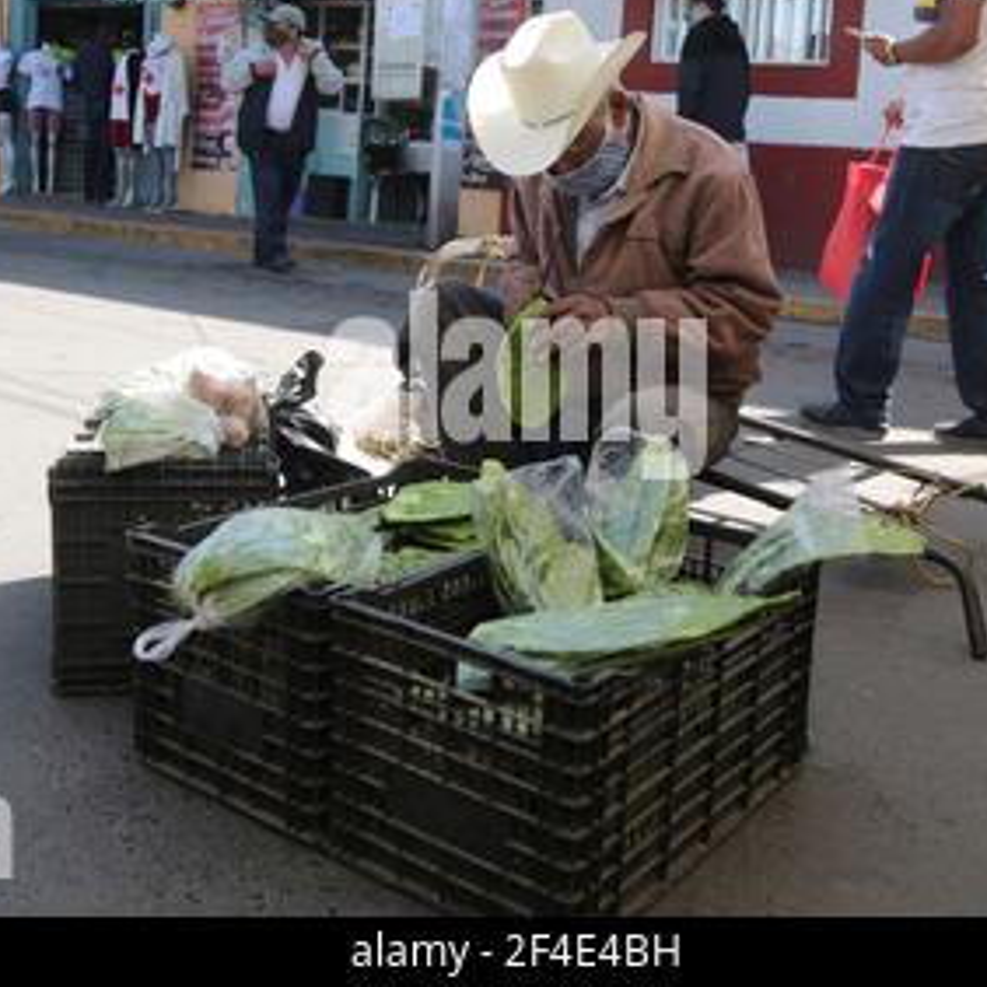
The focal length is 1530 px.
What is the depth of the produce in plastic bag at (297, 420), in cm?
352.1
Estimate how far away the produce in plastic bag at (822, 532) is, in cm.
263.1
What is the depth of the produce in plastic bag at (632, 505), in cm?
282.2
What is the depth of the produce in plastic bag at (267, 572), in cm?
244.9
